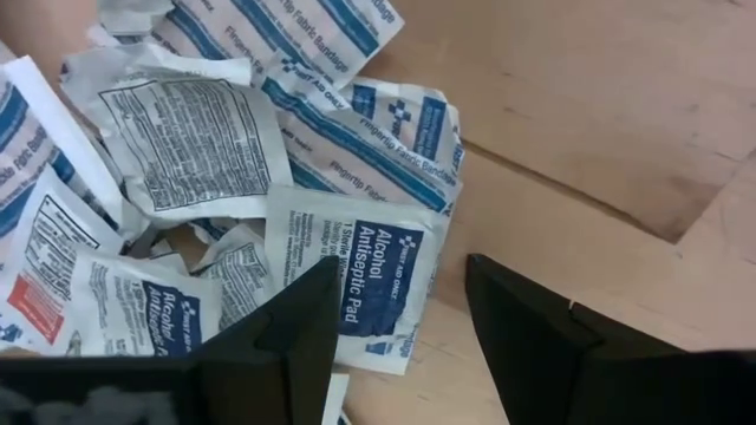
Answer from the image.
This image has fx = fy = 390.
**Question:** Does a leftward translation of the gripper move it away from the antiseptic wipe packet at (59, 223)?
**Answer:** no

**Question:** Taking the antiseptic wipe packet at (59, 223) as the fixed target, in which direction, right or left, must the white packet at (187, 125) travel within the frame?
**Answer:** left

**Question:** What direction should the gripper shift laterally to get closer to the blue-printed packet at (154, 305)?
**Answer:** left

